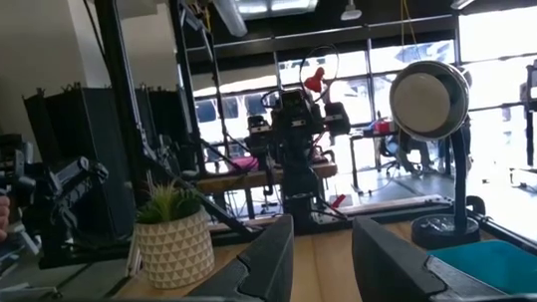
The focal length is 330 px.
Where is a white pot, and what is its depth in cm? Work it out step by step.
Location: (173, 242)
Edges: (142, 258), (212, 243)
Span in the image = √((212 − 142)² + (258 − 243)²) = 72 px
Physical span ≈ 12.6 cm
Distance = focal length × physical span ÷ span in the image = 330 × 12.6 ÷ 72 = 57.8 cm
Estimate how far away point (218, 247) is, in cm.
76.1
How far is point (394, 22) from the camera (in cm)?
463.7
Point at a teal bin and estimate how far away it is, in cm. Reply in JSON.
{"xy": [492, 260], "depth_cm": 45.2}
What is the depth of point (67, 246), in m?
0.793
